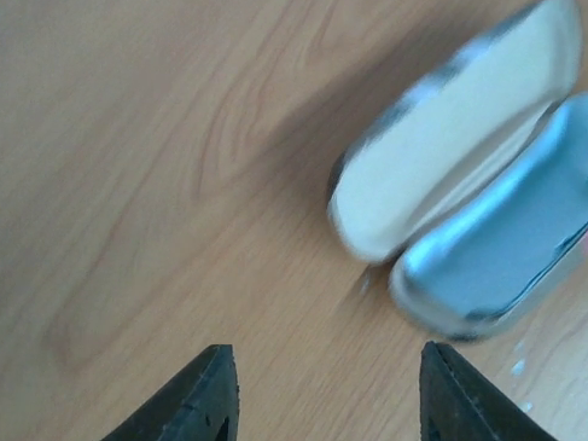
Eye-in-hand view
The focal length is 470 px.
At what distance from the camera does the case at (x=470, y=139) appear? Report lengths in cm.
22.6
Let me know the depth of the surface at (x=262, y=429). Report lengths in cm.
20.4
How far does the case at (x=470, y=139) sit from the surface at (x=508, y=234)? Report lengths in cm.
5.2
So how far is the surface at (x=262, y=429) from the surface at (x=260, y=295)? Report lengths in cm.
5.6
